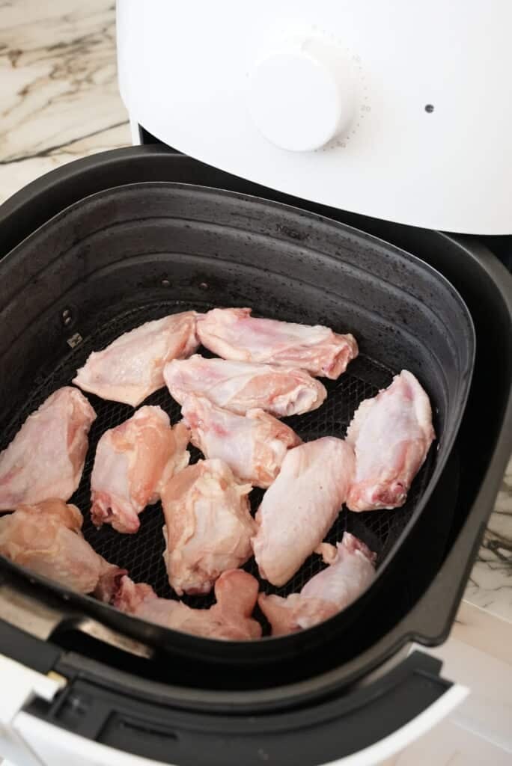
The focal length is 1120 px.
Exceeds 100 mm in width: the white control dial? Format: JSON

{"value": false}

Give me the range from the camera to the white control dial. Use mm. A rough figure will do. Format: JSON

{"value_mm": 506}

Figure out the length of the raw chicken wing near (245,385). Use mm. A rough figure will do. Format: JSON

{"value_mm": 91}

